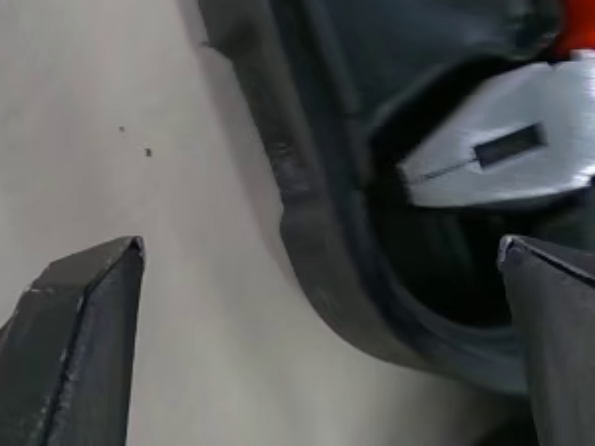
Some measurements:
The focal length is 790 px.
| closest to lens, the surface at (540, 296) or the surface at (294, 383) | The surface at (540, 296) |
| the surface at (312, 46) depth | 4.4 inches |
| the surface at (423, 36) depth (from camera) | 5.3 inches |
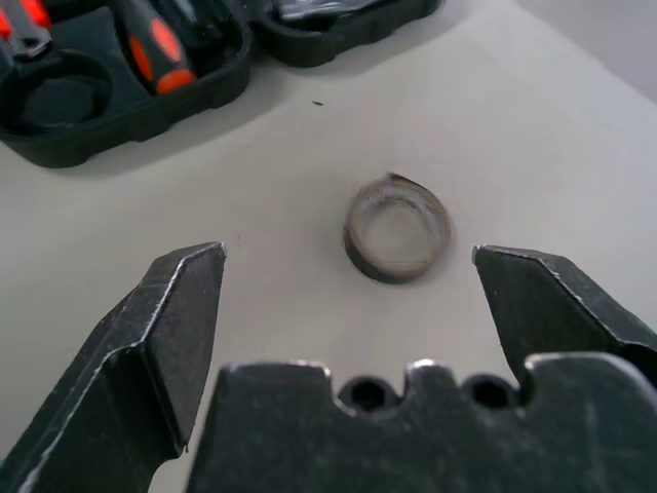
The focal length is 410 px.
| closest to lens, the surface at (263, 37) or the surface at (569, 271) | The surface at (569, 271) |
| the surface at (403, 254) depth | 7.4 inches |
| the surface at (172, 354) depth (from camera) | 2.6 inches |
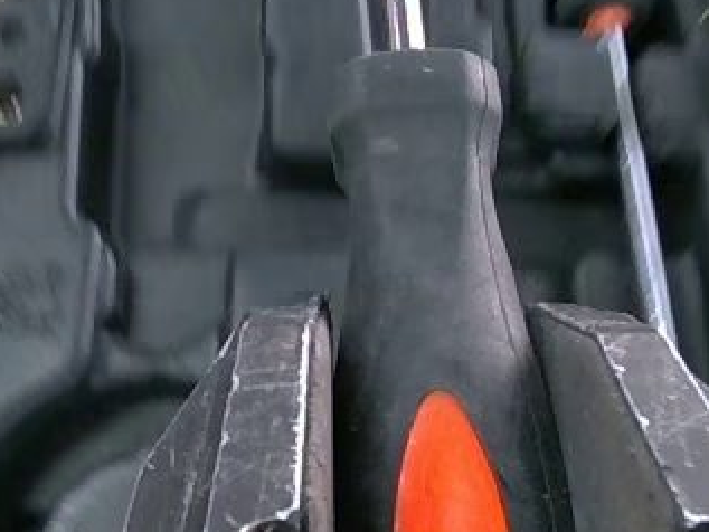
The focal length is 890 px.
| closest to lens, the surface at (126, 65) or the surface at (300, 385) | The surface at (300, 385) |
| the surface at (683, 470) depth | 2.4 inches |
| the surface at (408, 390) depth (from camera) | 3.3 inches |
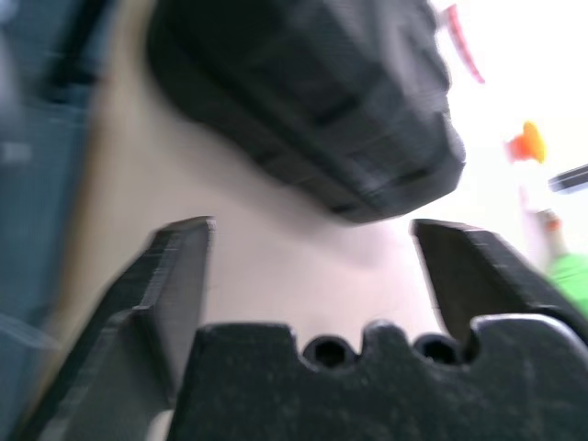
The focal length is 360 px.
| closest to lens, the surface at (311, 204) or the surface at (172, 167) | The surface at (172, 167) |
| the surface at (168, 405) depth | 2.8 inches |
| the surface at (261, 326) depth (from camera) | 2.2 inches |
